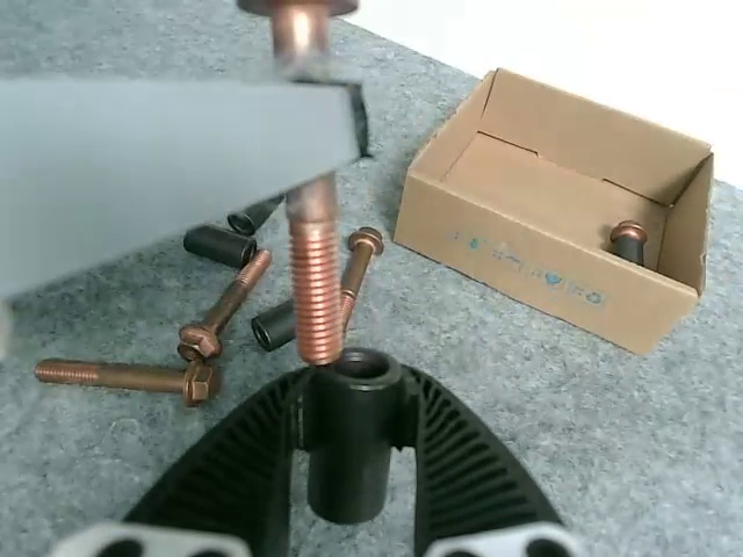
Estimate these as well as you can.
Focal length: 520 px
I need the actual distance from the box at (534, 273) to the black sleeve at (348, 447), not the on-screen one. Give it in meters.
Looks like 0.190 m.
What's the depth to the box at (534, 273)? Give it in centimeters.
27.7 cm or so.
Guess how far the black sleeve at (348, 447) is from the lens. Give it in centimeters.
Somewhere near 11.3 cm.
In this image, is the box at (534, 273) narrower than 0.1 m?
No
